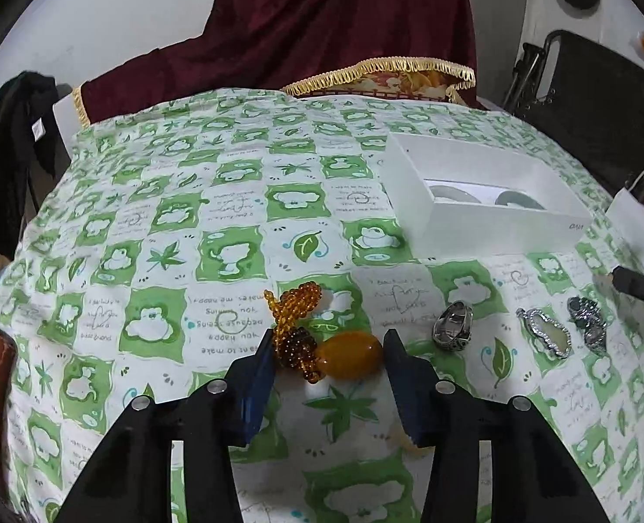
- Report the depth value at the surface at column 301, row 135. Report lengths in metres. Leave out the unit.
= 0.276
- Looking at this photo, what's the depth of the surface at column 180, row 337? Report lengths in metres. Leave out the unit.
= 0.121
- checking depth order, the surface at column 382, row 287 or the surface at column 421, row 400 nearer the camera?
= surface at column 421, row 400
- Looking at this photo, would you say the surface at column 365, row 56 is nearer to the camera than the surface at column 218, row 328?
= No
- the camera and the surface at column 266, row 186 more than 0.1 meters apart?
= Yes
